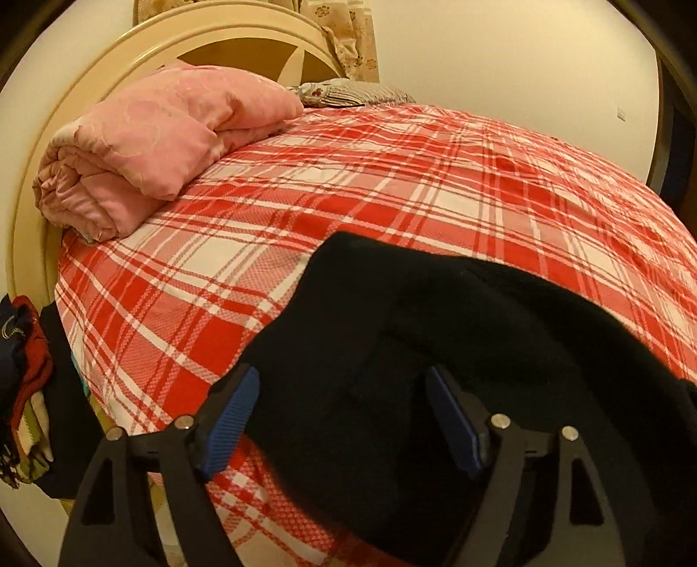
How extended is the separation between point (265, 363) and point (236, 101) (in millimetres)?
431

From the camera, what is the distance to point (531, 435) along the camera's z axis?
0.062 m

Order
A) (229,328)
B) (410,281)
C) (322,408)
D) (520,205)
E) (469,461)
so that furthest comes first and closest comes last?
(520,205), (229,328), (410,281), (322,408), (469,461)

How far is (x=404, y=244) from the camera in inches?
7.44

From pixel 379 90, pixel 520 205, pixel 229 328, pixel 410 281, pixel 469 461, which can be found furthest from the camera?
pixel 379 90

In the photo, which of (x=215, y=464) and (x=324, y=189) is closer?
(x=215, y=464)

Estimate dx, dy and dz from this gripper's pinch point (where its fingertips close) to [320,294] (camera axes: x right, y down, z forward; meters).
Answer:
(-0.010, -0.036, 0.011)

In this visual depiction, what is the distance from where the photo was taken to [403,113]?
669 mm

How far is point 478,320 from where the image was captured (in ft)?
0.383

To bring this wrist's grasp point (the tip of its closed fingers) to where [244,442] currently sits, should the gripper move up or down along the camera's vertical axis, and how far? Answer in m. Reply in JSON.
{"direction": "down", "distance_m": 0.039}

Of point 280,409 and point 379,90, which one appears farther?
point 379,90

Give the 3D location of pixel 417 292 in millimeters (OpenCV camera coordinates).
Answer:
(38, -3, 129)

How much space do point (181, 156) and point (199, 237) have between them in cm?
15.0

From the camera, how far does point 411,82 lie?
135.0 centimetres

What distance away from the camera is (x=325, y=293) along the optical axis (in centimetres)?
14.1

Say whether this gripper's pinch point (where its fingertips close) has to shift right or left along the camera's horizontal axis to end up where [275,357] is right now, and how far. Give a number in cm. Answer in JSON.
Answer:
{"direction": "left", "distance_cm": 3.1}

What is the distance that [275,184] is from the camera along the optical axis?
280mm

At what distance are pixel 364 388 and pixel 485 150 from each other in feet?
1.601

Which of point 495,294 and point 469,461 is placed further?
point 495,294

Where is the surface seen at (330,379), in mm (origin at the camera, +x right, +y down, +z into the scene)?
(-4, 36, 114)

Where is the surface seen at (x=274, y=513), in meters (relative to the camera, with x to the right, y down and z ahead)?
(-0.032, 0.105, 0.095)

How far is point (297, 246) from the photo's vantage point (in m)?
0.194

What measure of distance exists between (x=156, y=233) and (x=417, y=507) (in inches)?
13.18

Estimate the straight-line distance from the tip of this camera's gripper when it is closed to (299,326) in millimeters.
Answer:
29

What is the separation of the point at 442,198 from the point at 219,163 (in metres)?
0.357

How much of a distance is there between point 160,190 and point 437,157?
15.07 inches

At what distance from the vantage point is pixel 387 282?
13.4cm
